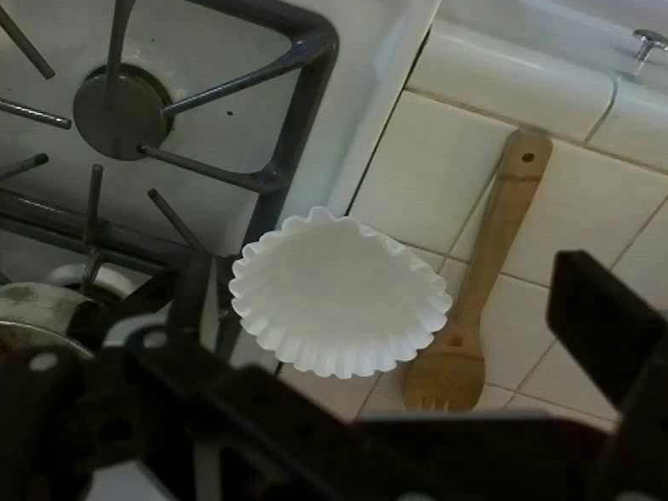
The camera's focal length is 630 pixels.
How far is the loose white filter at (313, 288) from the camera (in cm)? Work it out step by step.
True size ≈ 14.8 cm
Edge pixels: (242, 253), (428, 346)
Apparent size = √((428 − 242)² + (346 − 253)²) = 208 px
Depth = focal length × true size ÷ apparent size = 630 × 14.8 ÷ 208 = 44.8 cm
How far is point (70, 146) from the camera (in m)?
0.462
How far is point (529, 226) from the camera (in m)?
0.442
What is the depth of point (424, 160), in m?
0.425
